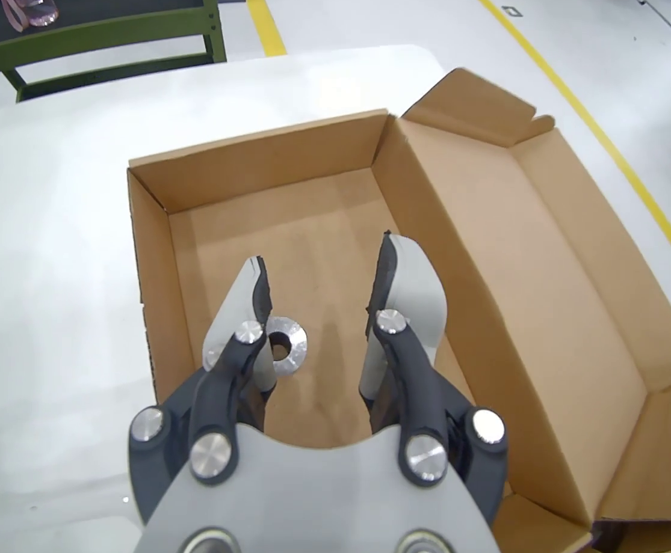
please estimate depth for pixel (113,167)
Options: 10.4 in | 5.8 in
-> 10.4 in
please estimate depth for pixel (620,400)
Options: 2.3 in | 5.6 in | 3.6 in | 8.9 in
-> 8.9 in
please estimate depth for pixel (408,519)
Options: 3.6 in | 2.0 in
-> 2.0 in
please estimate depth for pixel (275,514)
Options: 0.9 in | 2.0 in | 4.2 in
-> 2.0 in
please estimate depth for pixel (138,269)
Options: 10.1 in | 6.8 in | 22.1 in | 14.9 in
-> 6.8 in
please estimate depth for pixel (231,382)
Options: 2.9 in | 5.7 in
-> 2.9 in
